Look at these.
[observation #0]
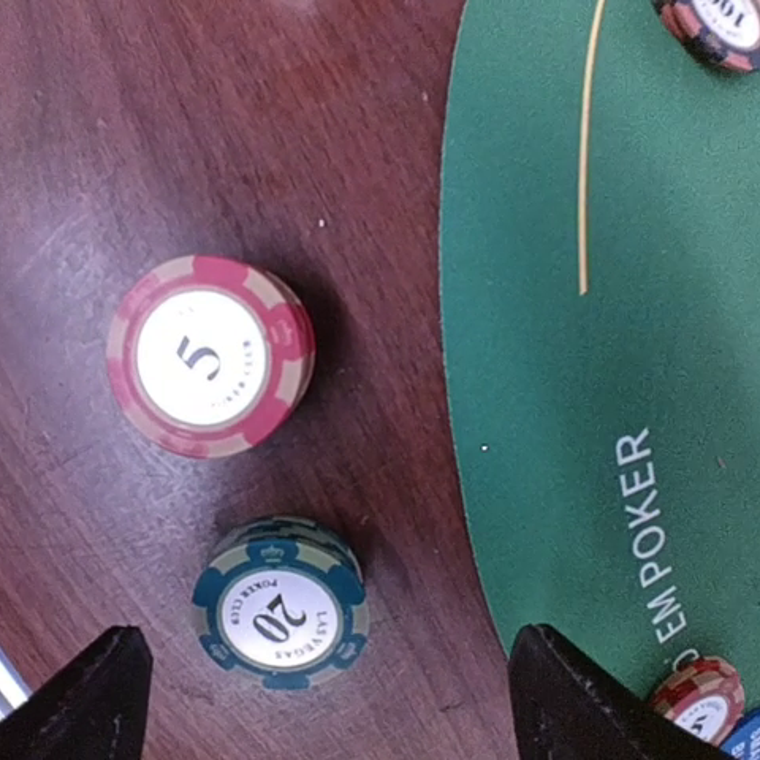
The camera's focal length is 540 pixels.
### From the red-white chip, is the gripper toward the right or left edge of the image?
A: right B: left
A

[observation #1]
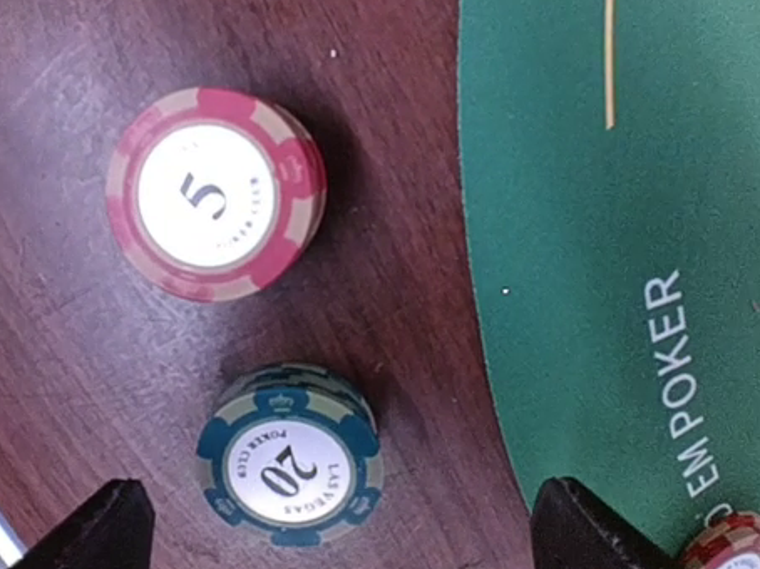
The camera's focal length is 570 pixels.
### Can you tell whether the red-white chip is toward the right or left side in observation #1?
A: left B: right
A

